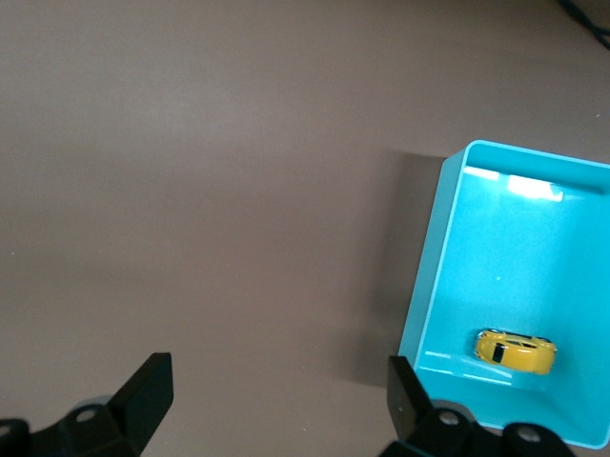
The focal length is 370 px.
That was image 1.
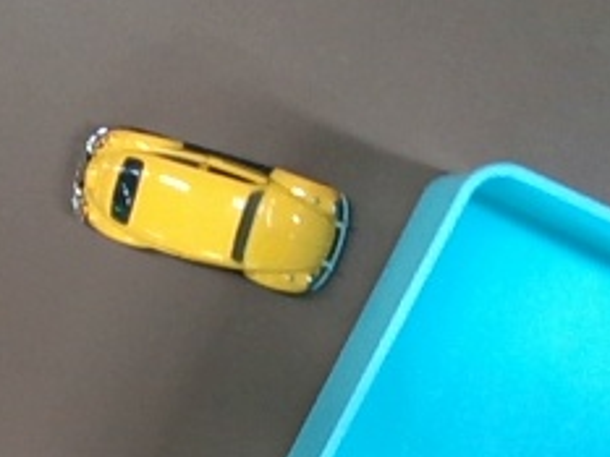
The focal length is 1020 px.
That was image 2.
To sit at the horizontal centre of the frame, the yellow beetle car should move right.
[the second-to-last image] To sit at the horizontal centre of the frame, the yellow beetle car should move left.
